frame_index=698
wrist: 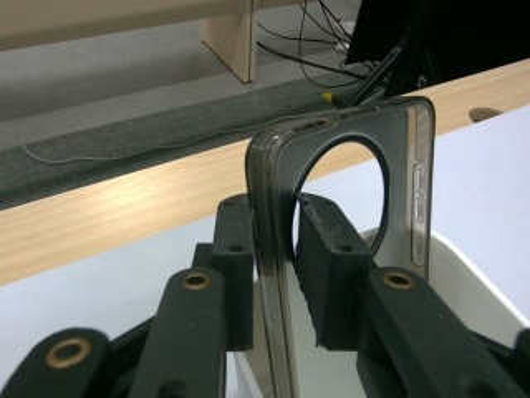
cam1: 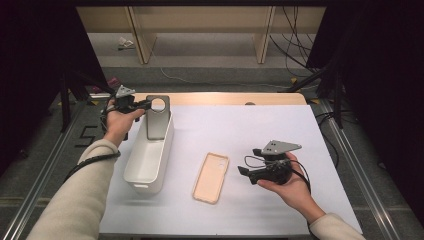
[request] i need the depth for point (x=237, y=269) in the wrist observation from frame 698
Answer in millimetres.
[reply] Roughly 77mm.
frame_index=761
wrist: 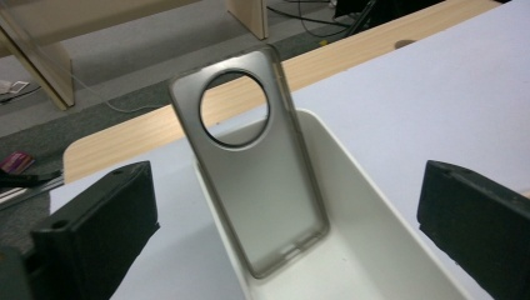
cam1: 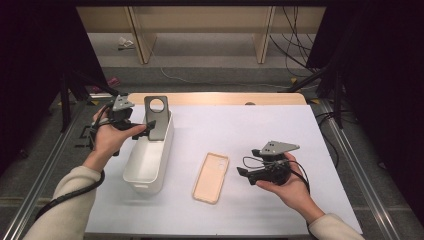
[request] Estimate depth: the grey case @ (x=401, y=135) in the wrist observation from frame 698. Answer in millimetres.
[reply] Roughly 123mm.
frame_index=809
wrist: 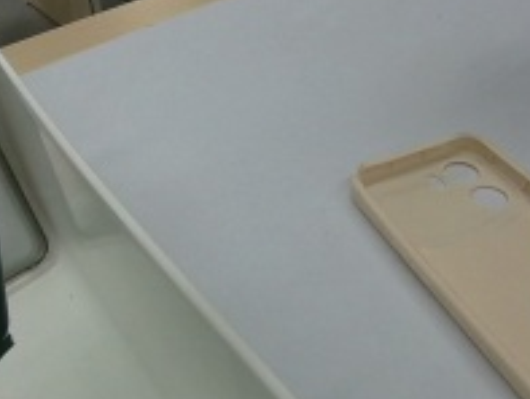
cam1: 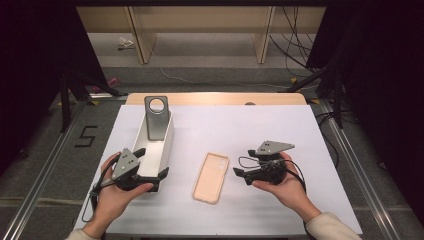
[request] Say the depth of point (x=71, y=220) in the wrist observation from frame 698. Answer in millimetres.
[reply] Roughly 295mm.
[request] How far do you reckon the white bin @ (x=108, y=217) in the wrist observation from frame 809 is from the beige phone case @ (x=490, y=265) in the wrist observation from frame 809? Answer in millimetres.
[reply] Roughly 180mm.
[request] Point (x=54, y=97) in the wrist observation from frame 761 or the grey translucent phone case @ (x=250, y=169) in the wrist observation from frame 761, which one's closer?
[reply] The grey translucent phone case @ (x=250, y=169) in the wrist observation from frame 761.
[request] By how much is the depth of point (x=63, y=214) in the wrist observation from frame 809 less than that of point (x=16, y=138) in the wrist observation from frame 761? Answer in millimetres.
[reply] 1105mm.
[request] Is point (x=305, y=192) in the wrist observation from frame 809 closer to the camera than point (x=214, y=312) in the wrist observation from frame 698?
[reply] No.
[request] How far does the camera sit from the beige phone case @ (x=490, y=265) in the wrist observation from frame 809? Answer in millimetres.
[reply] Roughly 269mm.
